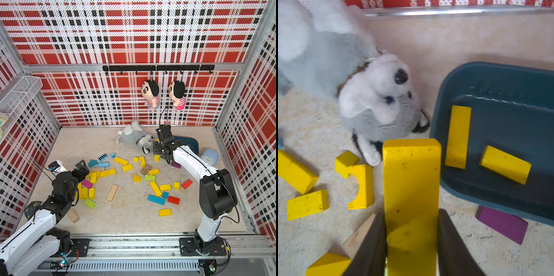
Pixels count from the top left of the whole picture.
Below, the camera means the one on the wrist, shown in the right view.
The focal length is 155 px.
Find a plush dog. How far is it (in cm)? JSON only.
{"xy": [355, 83], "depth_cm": 18.7}
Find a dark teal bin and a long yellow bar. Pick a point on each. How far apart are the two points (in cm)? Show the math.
Dark teal bin: pixel (534, 127), depth ≈ 23.7 cm
Long yellow bar: pixel (411, 182), depth ≈ 7.9 cm
Difference across the image ≈ 19.3 cm
Depth difference = 23.7 - 7.9 = 15.8 cm
Straight-line distance = √(difference across the image² + depth difference²) = √(19.3² + 15.8²) = 24.9 cm
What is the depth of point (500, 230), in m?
0.208
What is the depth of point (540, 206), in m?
0.214
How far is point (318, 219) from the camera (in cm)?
25.3
